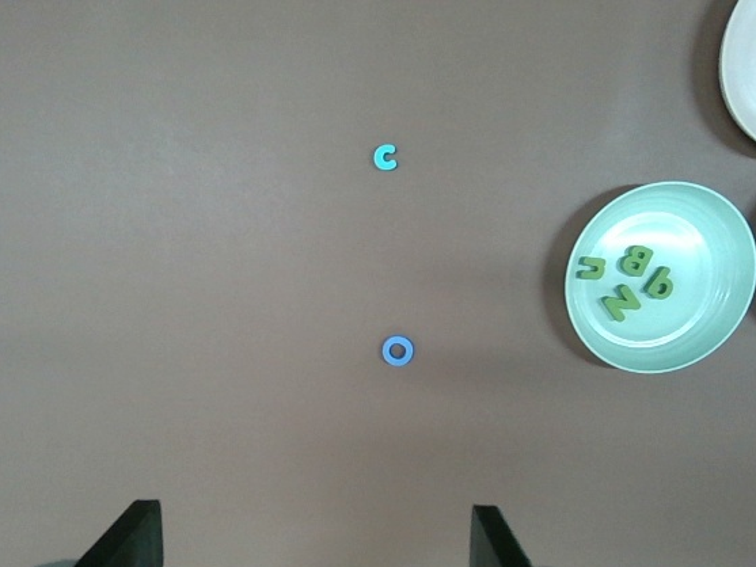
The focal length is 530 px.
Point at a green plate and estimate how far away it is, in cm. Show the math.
Pixel: (661, 270)
Edges: (589, 348), (732, 206)
Span in pixels = √((732 - 589)² + (348 - 206)²) = 202 px
Actual span ≈ 19.9 cm
Distance from the camera = focal length × actual span / span in pixels = 530 × 19.9 / 202 = 52.2 cm
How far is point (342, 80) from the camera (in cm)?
52.3
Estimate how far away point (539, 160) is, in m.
0.54
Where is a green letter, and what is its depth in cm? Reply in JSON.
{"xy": [625, 301], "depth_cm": 55.6}
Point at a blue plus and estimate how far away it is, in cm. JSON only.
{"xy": [383, 163], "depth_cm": 53.2}
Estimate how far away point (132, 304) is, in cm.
56.6
